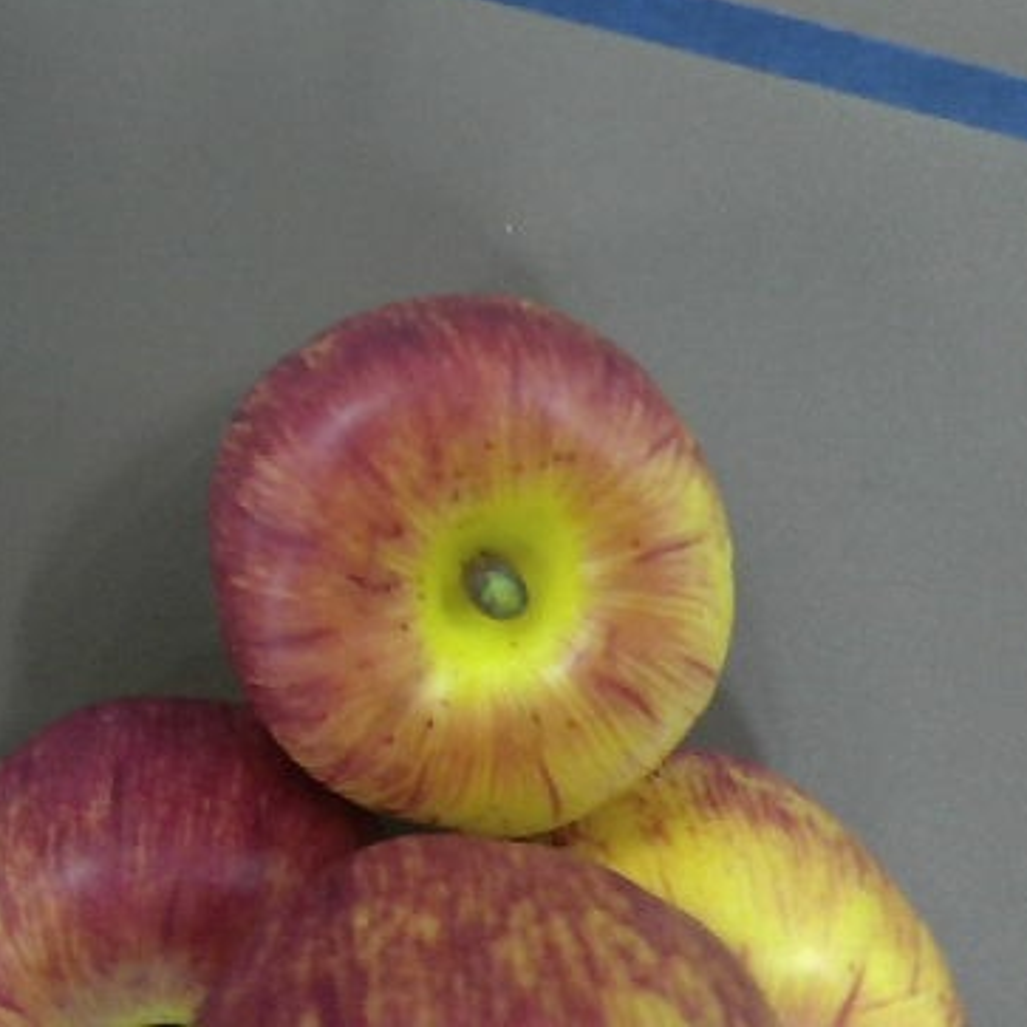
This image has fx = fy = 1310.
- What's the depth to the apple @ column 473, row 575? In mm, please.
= 152
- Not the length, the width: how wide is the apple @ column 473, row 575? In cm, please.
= 6.0
